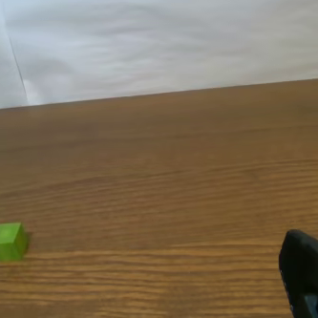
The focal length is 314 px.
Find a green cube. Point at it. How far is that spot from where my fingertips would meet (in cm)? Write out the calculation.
Where the fingertips would meet: pixel (128, 245), depth ≈ 9.9 cm
Green cube: pixel (8, 240), depth ≈ 31.5 cm
Ahead = object depth - fingertip depth = 31.5 - 9.9 = 21.6 cm
Right of the fingertips ≈ -12.1 cm
Down from the fingertips ≈ 6.1 cm
Total distance = √(ahead² + right² + down²) = √(21.6² + (-12.1)² + 6.1²) = 25.5 cm
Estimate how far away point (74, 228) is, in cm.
35.0
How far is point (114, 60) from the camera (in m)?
0.608
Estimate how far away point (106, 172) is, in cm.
43.3
